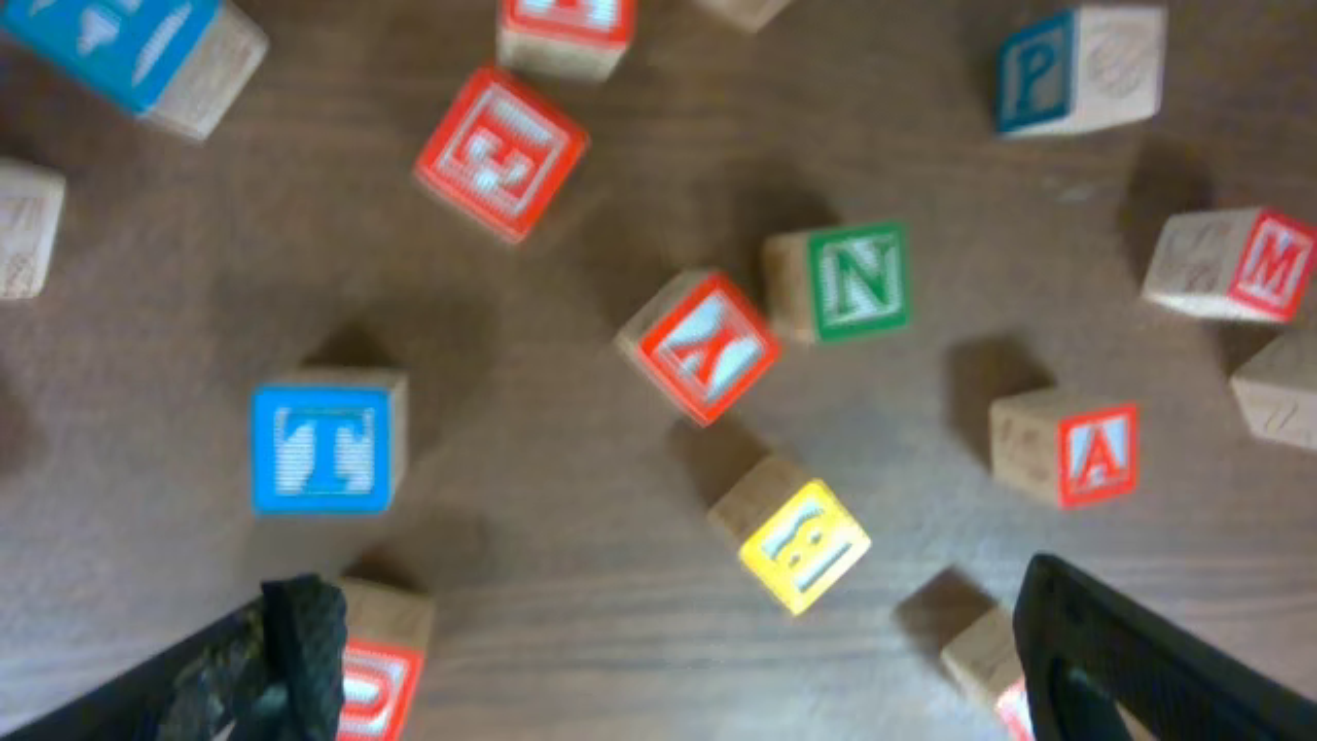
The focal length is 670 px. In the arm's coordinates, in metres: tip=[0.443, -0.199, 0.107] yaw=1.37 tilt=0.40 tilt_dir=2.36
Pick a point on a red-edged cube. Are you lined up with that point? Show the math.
Red-edged cube: pixel (564, 38)
Going straight down, the gripper lands at: (573, 434)
Error right in the image ≈ -0.005 m
Error up in the image ≈ 0.104 m
Image right, in the arm's axes = (cos(yaw), sin(yaw)) = (cos(1.37), sin(1.37)) = (0.199, 0.980)
Image up, in the arm's axes = (-sin(yaw), cos(yaw)) = (-0.980, 0.199)
Move = error right × image right + error up × image up = -0.005 × (0.199, 0.980) + 0.104 × (-0.980, 0.199) = (-0.103, 0.016) m
New position = tip + move = (0.443, -0.199) + (-0.103, 0.016) = (0.340, -0.183) m
Distance to move = √((-0.103)² + 0.016²) = 0.104 m
Lined up (within 0.02 m)? 0.104 ≥ 0.02, so no
